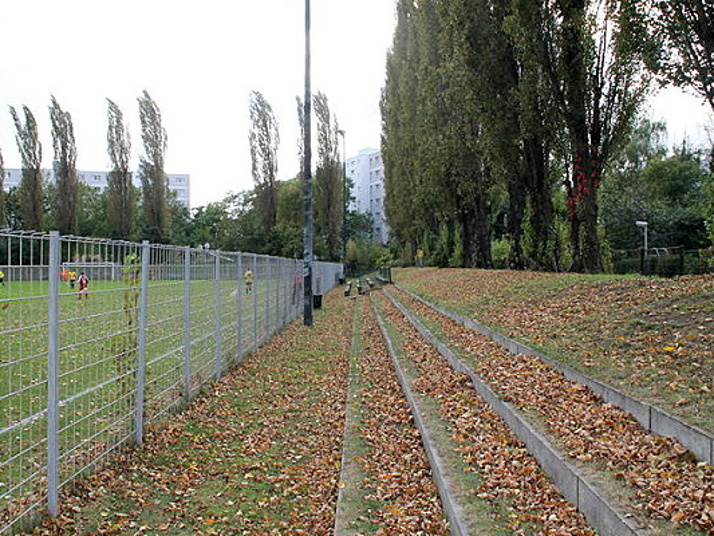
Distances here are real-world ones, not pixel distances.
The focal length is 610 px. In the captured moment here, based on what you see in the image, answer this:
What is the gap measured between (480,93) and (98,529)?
1797 centimetres

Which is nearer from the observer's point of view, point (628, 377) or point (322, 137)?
point (628, 377)

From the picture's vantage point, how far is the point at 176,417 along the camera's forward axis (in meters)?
6.71

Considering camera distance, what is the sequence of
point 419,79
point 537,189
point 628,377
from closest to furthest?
point 628,377
point 537,189
point 419,79

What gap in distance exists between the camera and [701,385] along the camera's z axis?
4.59 metres

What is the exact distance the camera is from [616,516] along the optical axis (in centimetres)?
304

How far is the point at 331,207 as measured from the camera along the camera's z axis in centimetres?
5531

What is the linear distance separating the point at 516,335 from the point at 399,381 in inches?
69.6

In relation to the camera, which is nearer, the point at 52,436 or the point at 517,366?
the point at 52,436

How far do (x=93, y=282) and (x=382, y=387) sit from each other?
16.2 ft

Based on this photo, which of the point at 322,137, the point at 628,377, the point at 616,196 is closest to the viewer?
the point at 628,377

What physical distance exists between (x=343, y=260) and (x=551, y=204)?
3128cm

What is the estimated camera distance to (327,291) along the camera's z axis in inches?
1422

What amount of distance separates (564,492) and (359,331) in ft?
39.8

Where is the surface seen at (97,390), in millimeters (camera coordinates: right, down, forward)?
(-2067, 974, 4840)

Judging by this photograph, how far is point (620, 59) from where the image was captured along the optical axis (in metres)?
15.1

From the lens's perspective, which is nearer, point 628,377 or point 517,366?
point 628,377

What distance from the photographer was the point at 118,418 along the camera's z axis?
525 cm

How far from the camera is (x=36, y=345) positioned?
3845 mm

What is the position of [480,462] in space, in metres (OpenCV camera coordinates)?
(0.91, 1.45, 4.58)

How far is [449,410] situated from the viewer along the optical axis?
247 inches

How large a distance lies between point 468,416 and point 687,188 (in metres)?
45.6

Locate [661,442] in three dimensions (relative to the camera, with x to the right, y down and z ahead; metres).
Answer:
(1.92, 1.11, 3.94)
